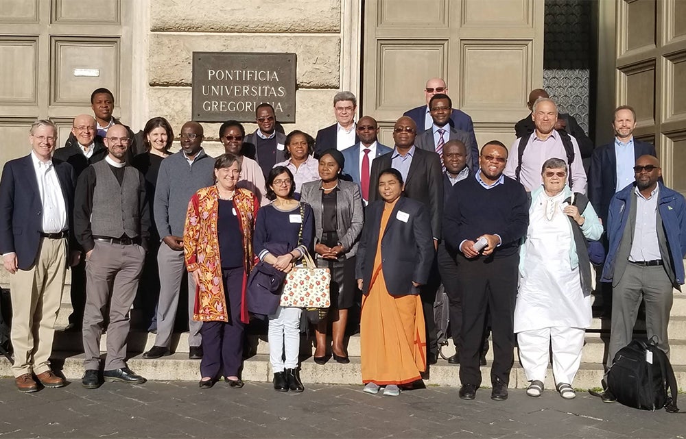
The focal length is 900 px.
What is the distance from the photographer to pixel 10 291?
7715 mm

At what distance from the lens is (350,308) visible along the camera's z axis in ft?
27.8

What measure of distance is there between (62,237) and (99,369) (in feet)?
3.75

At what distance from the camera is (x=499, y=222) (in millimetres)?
7332

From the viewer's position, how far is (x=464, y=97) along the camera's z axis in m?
10.3

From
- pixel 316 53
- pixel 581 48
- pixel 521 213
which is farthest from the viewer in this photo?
pixel 581 48

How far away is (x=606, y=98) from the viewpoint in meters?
12.2

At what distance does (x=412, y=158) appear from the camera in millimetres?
7918

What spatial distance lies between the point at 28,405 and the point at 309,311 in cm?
230

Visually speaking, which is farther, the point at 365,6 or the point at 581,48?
the point at 581,48

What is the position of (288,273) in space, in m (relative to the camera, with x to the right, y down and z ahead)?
(-0.45, 0.45, 7.48)

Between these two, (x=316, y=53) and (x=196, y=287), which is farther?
(x=316, y=53)

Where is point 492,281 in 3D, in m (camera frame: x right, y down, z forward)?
(1.22, 0.50, 7.35)

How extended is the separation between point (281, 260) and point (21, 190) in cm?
219

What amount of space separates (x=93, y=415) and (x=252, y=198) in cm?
227

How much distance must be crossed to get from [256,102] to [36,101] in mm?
2602

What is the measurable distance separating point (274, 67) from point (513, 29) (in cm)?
278

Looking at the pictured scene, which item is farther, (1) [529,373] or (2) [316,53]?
(2) [316,53]

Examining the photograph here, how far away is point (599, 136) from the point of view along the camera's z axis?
12.2 m

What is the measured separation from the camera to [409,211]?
7.44 m

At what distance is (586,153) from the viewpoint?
350 inches

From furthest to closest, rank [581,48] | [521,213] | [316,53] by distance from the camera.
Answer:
[581,48]
[316,53]
[521,213]

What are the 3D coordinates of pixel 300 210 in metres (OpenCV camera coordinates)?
(-0.36, -0.08, 7.62)
